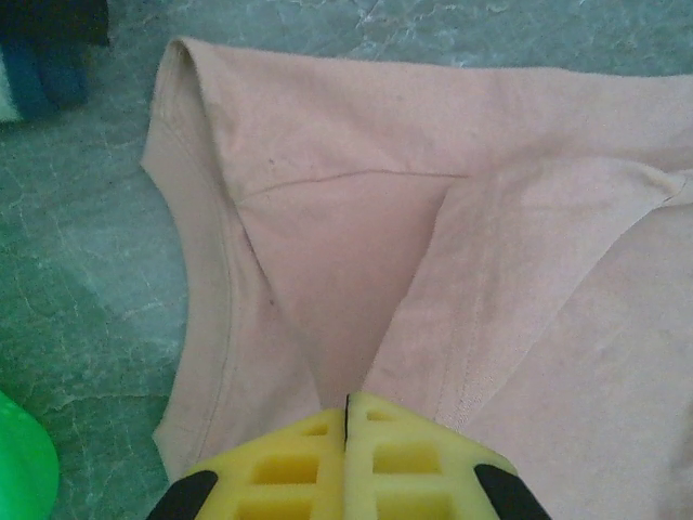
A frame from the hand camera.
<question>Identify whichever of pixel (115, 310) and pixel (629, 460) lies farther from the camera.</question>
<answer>Pixel (629, 460).</answer>
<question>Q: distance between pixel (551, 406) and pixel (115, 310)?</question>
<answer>0.232 m.</answer>
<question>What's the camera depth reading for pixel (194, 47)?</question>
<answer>0.227 m.</answer>
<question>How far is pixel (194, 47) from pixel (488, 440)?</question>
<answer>0.261 m.</answer>
